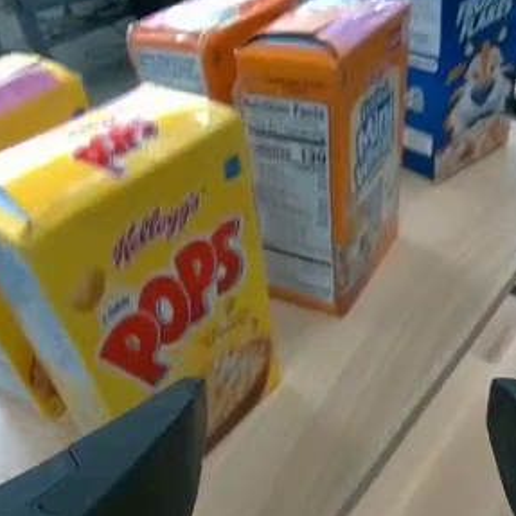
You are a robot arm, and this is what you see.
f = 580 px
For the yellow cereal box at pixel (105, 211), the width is 7.6 cm.
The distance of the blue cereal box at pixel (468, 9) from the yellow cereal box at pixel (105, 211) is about 23.9 cm.
